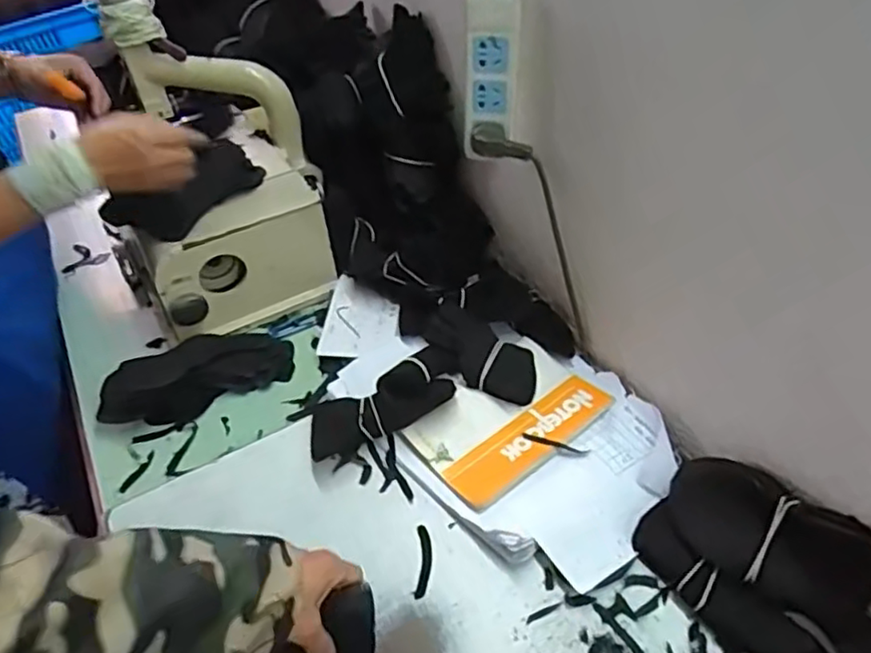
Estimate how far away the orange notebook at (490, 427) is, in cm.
69.1
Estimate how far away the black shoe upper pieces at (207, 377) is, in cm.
76.9
